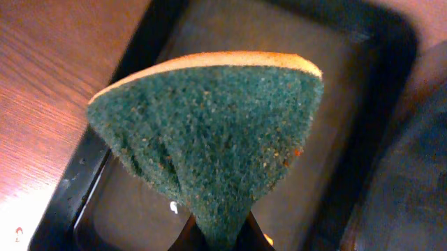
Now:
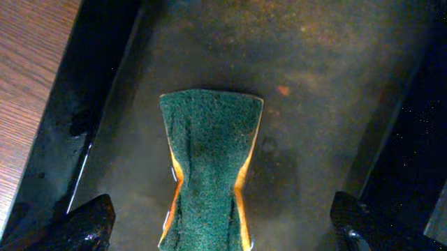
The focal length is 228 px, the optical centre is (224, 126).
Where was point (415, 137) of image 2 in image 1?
[357, 149]
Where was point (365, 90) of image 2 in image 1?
[326, 115]
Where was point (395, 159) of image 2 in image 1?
[345, 165]
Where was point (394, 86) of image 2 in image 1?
[347, 113]
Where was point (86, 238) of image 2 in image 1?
on the gripper
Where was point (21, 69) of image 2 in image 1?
[65, 81]
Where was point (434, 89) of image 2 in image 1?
[370, 117]
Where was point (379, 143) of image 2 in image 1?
[336, 154]
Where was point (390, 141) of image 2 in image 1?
[343, 153]
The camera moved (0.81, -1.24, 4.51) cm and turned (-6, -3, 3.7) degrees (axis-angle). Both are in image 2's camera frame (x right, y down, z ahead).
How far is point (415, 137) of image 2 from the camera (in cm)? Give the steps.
In image 1: (357, 149)
Lens distortion: small
With the camera's turn undone = (357, 149) rotated by (6, 3, -3.7) degrees = (374, 116)
Shift in x = 374 - 415 = -41 px
Pixels from centre = 374 - 224 = 150 px
Depth = (focal length * move right - pixels from centre * move ahead) / shift = (228 * 0.81 - 150 * 4.51) / (-41) = (184.68 - 676.5) / (-41) = -491.82 / (-41) = 12.0 cm
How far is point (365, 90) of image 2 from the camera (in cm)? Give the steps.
In image 1: (326, 115)
Lens distortion: small
With the camera's turn undone = (326, 115) rotated by (6, 3, -3.7) degrees = (340, 83)
Shift in x = 340 - 365 = -25 px
Pixels from centre = 340 - 224 = 116 px
Depth = (focal length * move right - pixels from centre * move ahead) / shift = (228 * 0.81 - 116 * 4.51) / (-25) = (184.68 - 523.16) / (-25) = -338.48 / (-25) = 13.5 cm
